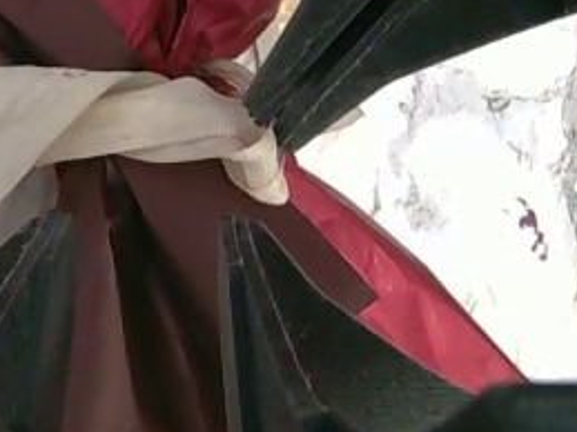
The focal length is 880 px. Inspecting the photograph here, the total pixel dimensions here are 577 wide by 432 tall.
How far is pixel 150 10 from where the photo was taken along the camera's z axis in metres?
0.21

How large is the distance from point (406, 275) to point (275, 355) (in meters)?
0.14

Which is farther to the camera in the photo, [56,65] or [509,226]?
[509,226]

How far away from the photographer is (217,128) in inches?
7.96

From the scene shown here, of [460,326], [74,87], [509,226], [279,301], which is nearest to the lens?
[279,301]

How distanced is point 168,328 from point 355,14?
101 millimetres

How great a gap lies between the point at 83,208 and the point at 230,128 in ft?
0.14

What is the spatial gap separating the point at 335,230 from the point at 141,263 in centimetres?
4.8

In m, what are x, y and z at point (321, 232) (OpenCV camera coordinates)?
(0.008, 0.004, 0.217)

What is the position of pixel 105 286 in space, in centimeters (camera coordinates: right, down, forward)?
(-4.4, 1.7, 20.7)

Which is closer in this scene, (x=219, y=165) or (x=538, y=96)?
(x=219, y=165)

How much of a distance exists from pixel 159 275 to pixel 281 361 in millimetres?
125

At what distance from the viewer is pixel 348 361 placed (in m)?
0.09

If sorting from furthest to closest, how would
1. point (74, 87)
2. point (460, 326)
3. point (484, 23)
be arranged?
point (460, 326)
point (74, 87)
point (484, 23)

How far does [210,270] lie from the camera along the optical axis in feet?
0.67

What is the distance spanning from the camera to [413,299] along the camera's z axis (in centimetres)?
22.8

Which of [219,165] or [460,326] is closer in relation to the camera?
[219,165]

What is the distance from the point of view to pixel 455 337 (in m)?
0.23

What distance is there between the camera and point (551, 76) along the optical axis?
0.36m

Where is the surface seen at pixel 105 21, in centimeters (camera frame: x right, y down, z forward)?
(-4.4, -4.7, 20.4)

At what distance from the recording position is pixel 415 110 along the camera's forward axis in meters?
0.32

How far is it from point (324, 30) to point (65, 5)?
0.253ft

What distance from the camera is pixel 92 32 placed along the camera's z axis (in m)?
0.20
